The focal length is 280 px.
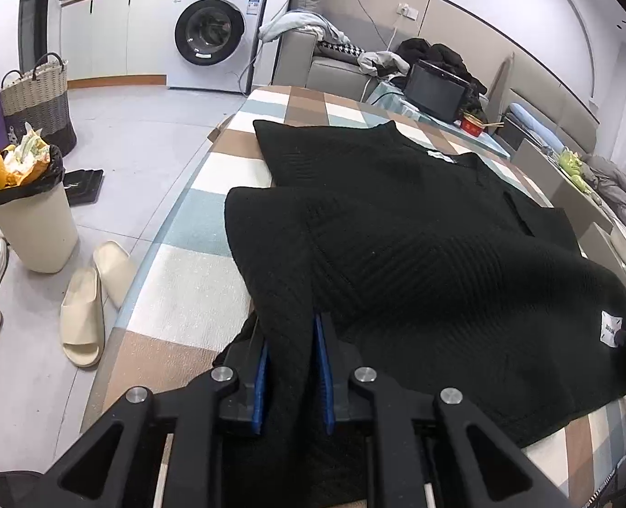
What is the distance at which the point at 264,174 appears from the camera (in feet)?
0.792

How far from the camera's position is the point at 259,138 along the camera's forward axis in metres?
0.268

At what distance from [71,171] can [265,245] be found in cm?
142.2

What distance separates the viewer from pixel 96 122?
125.4cm

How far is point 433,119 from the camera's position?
1.001 m

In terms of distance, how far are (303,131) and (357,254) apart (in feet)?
0.653

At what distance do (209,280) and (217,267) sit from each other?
0.011 meters

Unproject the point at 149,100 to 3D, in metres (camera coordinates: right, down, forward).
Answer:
(-1.163, -1.111, 1.553)

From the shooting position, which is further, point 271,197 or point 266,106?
point 266,106

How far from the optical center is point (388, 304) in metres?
0.144

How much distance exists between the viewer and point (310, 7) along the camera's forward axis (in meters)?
1.413

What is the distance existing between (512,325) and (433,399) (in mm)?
156

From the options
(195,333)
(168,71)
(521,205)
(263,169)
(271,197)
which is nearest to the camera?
(195,333)

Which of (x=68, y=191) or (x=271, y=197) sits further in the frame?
(x=68, y=191)

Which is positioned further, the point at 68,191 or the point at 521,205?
the point at 68,191

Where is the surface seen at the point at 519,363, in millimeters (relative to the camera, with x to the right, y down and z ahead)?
(151, 80, 152)

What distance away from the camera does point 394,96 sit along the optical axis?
1.125m

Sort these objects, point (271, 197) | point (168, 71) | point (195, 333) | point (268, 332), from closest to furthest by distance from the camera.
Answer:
point (268, 332) → point (195, 333) → point (271, 197) → point (168, 71)

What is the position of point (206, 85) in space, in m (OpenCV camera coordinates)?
(-0.781, -1.267, 1.729)

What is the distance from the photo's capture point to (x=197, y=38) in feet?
4.759

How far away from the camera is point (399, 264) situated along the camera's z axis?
0.149 metres

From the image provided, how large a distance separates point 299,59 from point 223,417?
1.815 metres
